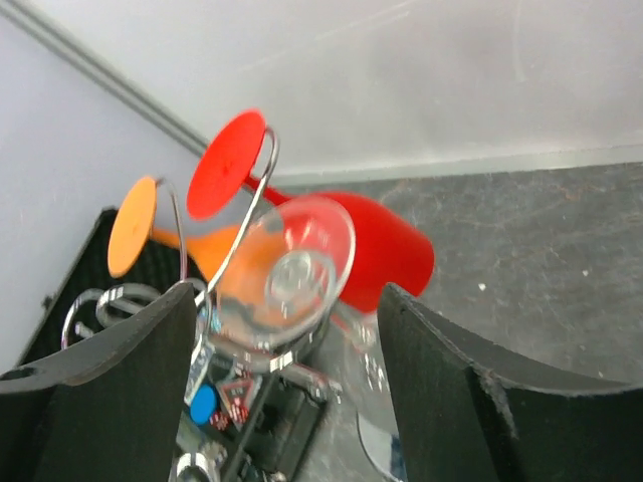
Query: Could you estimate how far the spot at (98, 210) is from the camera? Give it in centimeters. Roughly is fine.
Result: Estimated at 69 centimeters.
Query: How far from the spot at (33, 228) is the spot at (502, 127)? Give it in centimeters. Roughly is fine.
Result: About 66 centimeters apart.
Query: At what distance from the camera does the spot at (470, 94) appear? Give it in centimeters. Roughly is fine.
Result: That's 49 centimeters.
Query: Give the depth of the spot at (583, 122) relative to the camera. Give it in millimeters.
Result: About 476 millimeters.
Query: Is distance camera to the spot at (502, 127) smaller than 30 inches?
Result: yes
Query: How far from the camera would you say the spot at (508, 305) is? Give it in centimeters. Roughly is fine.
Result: It's roughly 47 centimeters from the lens.
